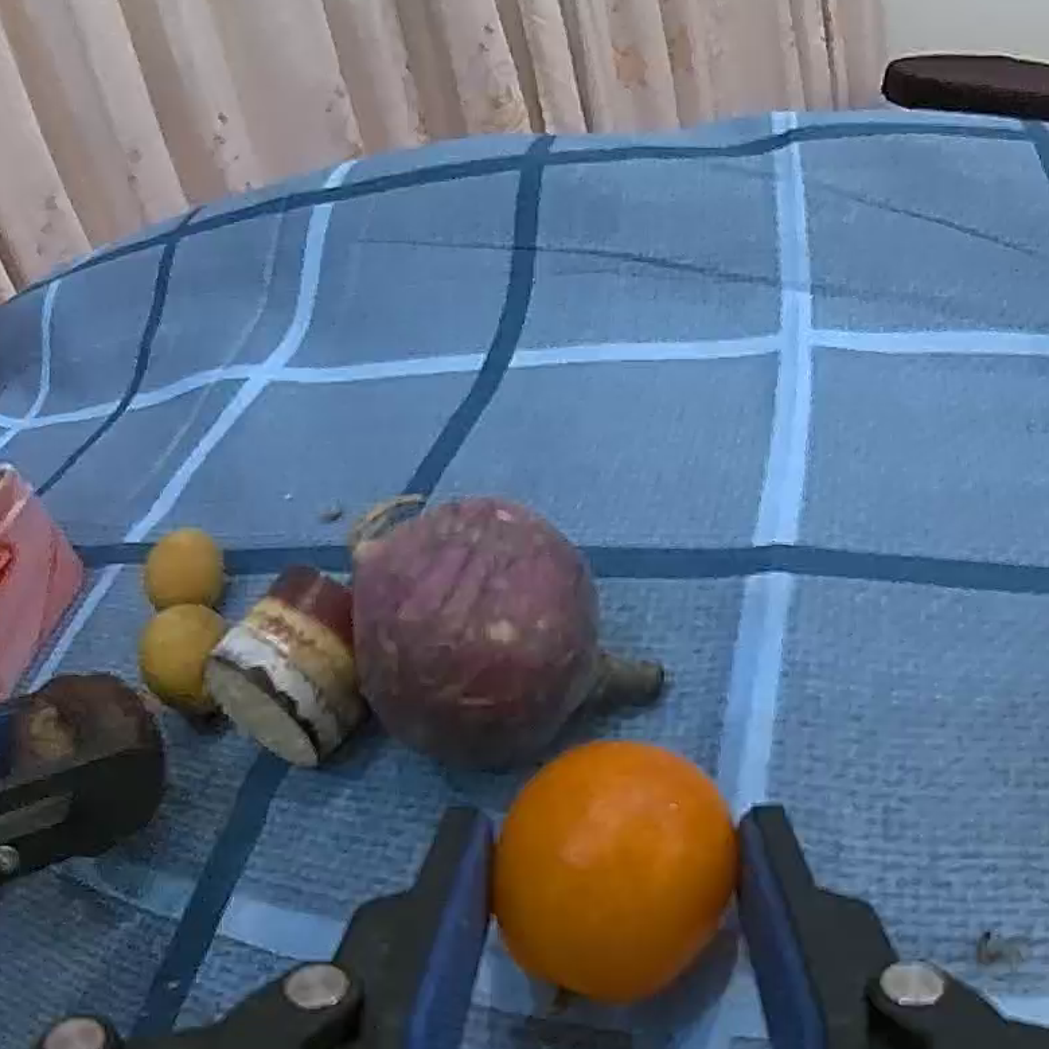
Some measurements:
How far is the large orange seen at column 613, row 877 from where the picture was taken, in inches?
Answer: approx. 4.1 in
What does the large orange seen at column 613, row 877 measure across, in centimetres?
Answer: approx. 3.3 cm
